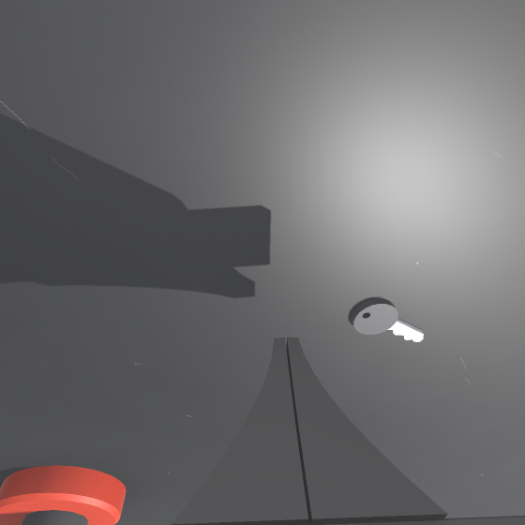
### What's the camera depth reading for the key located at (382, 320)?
0.162 m

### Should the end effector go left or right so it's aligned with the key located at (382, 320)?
right

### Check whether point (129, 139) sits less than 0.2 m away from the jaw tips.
yes

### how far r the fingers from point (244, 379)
0.068 m

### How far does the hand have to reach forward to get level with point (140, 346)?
0.023 m

